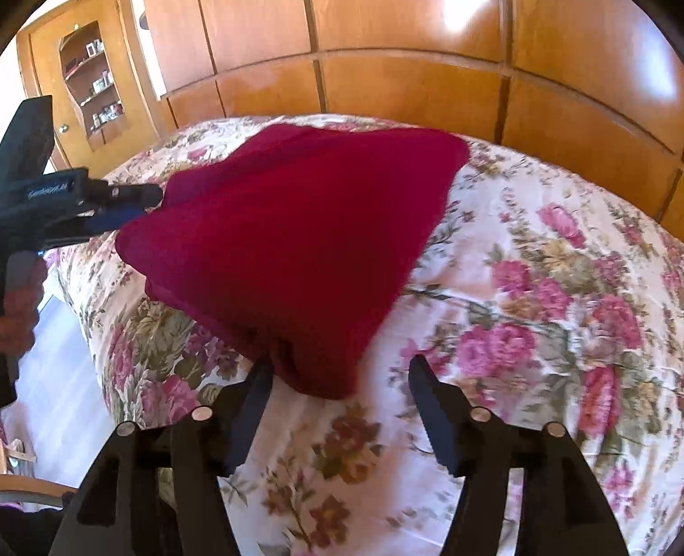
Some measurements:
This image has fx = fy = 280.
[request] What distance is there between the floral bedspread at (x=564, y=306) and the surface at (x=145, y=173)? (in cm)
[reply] I'd say 70.9 centimetres.
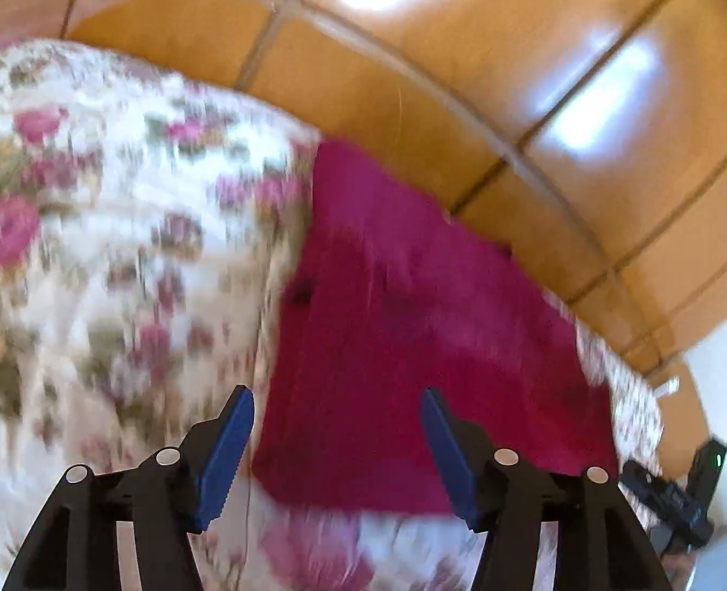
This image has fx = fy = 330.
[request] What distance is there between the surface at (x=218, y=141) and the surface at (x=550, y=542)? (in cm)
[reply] I'd say 47.3 centimetres.
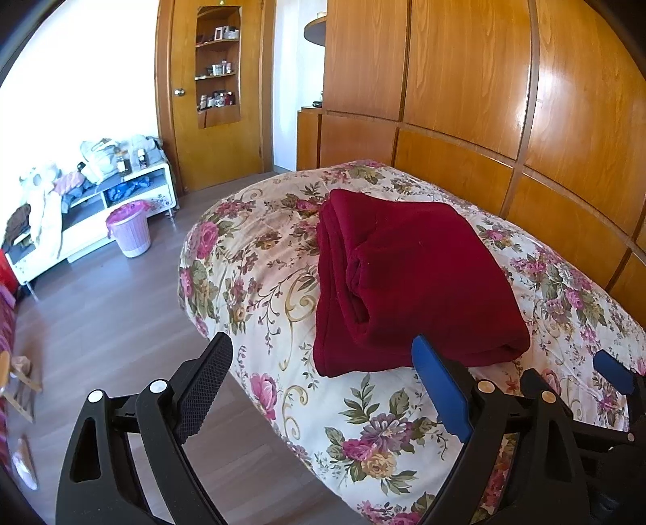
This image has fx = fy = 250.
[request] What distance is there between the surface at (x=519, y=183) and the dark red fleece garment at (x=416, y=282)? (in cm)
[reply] I'd say 54.8 centimetres.
